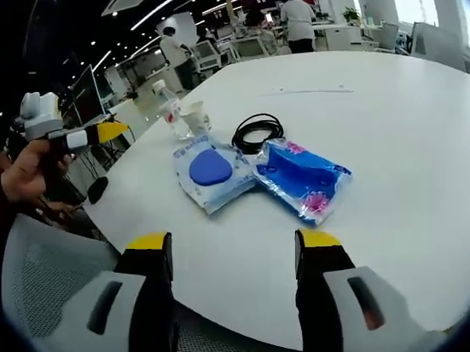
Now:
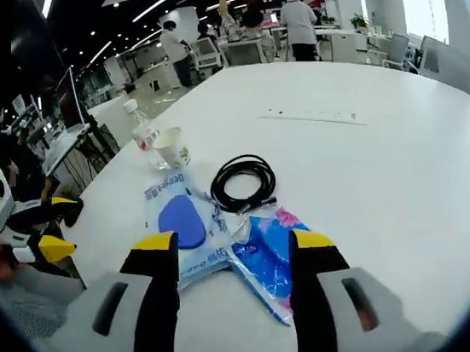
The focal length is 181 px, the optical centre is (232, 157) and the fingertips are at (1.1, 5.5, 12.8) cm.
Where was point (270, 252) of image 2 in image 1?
[286, 164]
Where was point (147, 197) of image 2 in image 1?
[177, 156]
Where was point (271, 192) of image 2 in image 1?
[281, 135]
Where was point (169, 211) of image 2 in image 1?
[198, 161]
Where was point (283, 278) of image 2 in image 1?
[299, 183]
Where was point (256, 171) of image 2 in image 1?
[267, 126]
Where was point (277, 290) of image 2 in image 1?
[297, 192]
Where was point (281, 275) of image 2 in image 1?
[298, 182]
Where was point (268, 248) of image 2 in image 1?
[286, 163]
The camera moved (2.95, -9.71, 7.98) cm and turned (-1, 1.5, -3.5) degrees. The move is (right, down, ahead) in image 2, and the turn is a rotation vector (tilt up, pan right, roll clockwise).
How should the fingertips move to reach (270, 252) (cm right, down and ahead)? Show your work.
Match in image 1: (286, 164)
Lens distortion: too large to triangulate
Depth by eye ≈ 18.0 cm
Right of the camera ≈ 4.3 cm
Down from the camera ≈ 10.7 cm
Offset = (right, down, depth) − fingertips = (4.3, 10.7, 18.0) − (1.1, 5.5, 12.8) = (3.2, 5.2, 5.2) cm
Between the fingers? no
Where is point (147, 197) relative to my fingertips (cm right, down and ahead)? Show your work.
Match in image 1: (177, 156)
Lens distortion: too large to triangulate
Depth by eye ≈ 32.6 cm
Right of the camera ≈ -16.7 cm
Down from the camera ≈ 7.9 cm
Offset = (right, down, depth) − fingertips = (-16.7, 7.9, 32.6) − (1.1, 5.5, 12.8) = (-17.8, 2.4, 19.8) cm
Between the fingers? no
